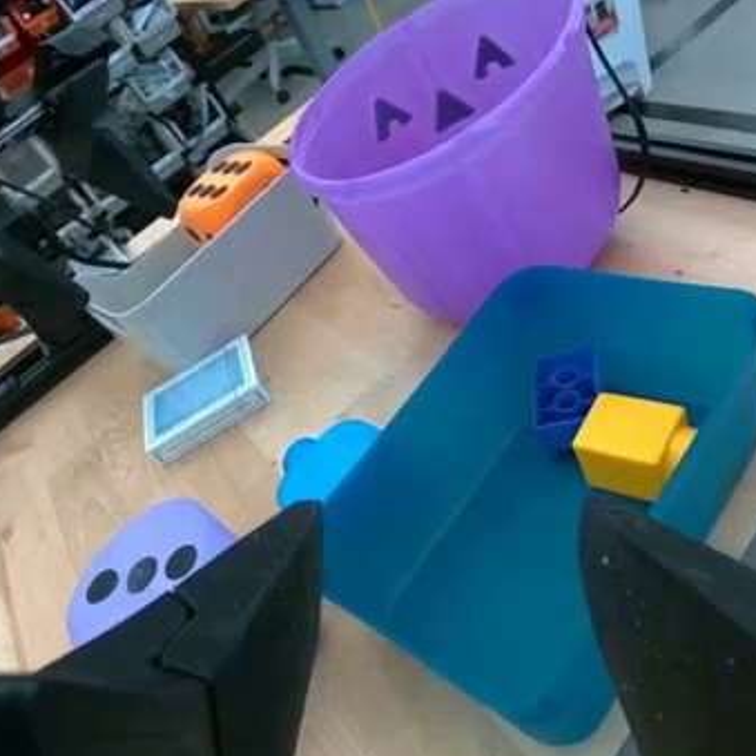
How far must the jaws travel forward to reach the level of the yellow brick at pixel column 636, row 433? Answer in metres. 0.181 m
What's the left-right separation from the fingertips to the purple bucket at pixel column 453, row 150? Answer in metres. 0.022 m right
Please say if the teal bin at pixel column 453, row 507 is on the left or right of the tool. Right
How far ahead of the fingertips, along the approach axis, is the teal bin? Answer in metres. 0.214 m
How far apart sideways are the gripper tips and the yellow brick at pixel column 636, row 433, and in what direction? Answer in metres. 0.096 m right
How far past the fingertips, in the pointing direction, is the purple bucket at pixel column 453, row 150? Answer in metres. 0.251 m
